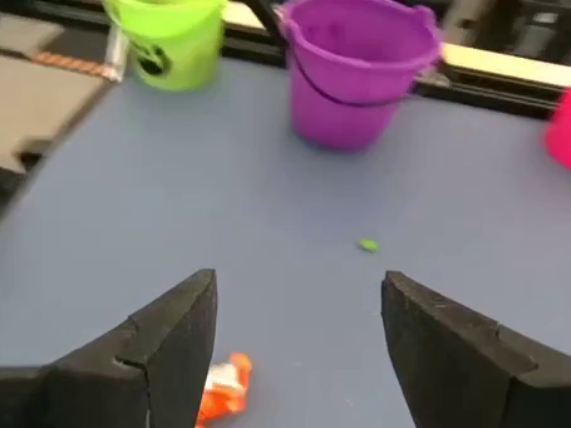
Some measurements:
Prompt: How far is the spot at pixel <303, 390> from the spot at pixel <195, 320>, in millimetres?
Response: Best guess: 255 millimetres.

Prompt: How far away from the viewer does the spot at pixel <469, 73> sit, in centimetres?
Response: Depth: 61.1 centimetres.

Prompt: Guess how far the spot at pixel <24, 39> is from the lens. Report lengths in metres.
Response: It's 2.095 metres away.

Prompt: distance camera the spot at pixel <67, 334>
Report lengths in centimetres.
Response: 30.7 centimetres.

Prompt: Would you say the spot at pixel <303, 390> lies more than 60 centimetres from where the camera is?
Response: No.

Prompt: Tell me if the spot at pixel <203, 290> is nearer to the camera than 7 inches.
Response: Yes.

